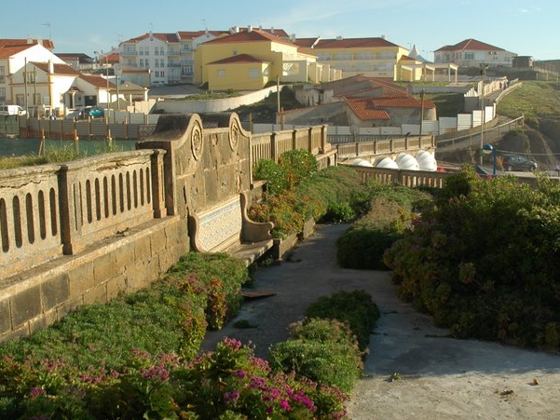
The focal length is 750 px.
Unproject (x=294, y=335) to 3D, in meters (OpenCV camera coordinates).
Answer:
(0.18, 1.50, 8.90)

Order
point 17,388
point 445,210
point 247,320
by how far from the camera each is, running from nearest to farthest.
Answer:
point 17,388 → point 247,320 → point 445,210

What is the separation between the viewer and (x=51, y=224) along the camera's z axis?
7.53 meters

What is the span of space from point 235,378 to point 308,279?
327 inches

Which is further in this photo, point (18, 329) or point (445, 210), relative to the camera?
point (445, 210)

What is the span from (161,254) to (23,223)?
3431mm

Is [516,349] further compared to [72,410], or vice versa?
[516,349]

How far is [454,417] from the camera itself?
7199mm

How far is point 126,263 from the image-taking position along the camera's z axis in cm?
900

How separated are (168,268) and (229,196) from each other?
12.1 ft

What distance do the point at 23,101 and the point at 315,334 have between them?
2579 inches

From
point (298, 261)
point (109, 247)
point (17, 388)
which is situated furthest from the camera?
point (298, 261)

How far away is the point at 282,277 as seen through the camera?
1324 cm

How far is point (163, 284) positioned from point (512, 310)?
4517 mm

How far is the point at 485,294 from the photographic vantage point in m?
10.3

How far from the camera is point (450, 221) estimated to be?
11.8 metres

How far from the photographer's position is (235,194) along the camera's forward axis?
47.2 feet

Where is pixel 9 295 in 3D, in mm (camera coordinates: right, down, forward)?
(-2356, 746, 6411)

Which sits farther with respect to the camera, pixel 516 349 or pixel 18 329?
pixel 516 349

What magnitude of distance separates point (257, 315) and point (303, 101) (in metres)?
67.2

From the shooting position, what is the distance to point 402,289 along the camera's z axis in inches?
461

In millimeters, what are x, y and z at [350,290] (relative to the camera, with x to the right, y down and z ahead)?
(1155, 1314, 12262)

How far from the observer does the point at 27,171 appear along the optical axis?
7028 mm
